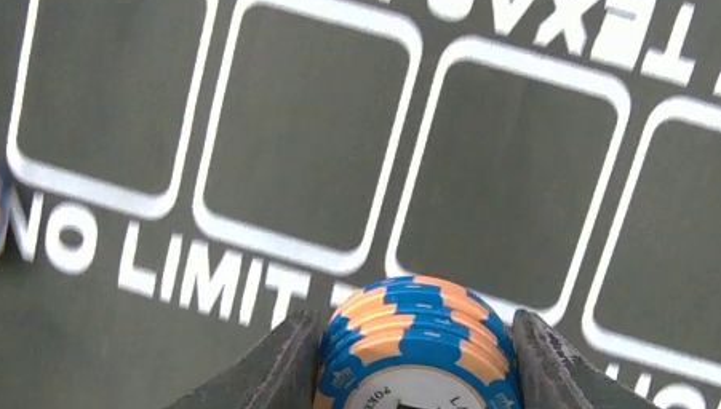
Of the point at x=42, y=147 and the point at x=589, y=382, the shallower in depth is the point at x=589, y=382.
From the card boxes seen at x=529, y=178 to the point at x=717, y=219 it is 7.1 centimetres.
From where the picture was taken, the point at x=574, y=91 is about 24.8 centimetres away.
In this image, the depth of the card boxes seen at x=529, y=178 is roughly 25.5 centimetres.
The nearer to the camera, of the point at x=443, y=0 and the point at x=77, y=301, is the point at x=443, y=0.
